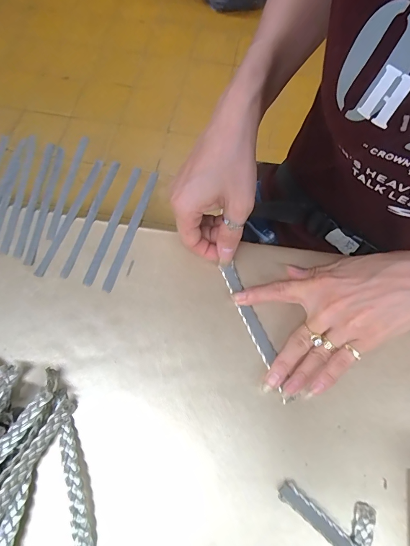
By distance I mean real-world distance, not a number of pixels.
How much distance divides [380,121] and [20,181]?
1.093 ft

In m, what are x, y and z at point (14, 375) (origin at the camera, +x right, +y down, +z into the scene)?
(-0.158, 0.085, 0.272)

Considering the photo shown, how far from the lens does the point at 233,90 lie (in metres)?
0.26

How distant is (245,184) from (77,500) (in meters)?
0.27

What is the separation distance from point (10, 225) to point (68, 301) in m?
0.11

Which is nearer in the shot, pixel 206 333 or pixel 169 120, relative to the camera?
pixel 206 333

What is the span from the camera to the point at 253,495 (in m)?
0.25

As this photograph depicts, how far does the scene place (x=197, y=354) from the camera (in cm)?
28.9

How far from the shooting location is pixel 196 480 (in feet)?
0.84

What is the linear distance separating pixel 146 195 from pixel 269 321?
0.18 m

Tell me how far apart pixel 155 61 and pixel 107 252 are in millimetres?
1421

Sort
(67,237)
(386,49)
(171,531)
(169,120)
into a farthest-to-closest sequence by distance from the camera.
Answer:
(169,120)
(67,237)
(171,531)
(386,49)

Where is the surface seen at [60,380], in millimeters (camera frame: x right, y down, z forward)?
(-123, 92, 279)

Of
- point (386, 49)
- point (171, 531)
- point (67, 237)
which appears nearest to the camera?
point (386, 49)

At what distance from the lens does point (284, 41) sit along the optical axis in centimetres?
27.0

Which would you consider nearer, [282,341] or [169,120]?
[282,341]

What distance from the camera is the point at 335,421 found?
270 millimetres

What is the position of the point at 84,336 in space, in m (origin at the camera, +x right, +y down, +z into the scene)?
(-0.107, 0.057, 0.291)

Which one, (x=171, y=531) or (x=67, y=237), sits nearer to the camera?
(x=171, y=531)

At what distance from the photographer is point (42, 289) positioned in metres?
0.30

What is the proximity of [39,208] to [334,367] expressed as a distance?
0.31 metres

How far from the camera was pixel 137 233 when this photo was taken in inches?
12.91

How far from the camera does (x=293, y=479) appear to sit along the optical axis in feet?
0.83
